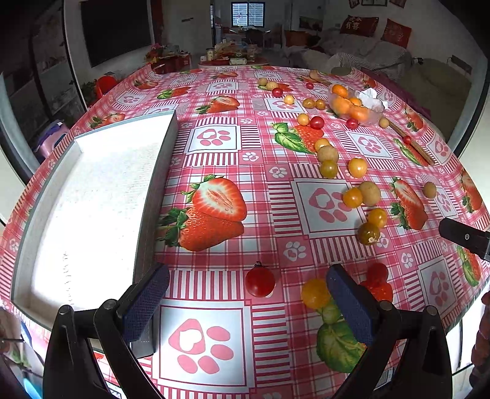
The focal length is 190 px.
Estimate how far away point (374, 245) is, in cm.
15.4
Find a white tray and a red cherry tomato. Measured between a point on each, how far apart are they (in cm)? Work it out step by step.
White tray: at (91, 196), depth ≈ 18.0 cm
Red cherry tomato: at (259, 282), depth ≈ 12.2 cm
Gap in the image plane ≈ 21.6 cm
Depth gap = 18.0 - 12.2 = 5.8 cm
Total distance = √(gap in the image plane² + depth gap²) = √(21.6² + 5.8²) = 22.4 cm
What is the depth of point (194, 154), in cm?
22.4
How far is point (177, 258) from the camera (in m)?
0.147
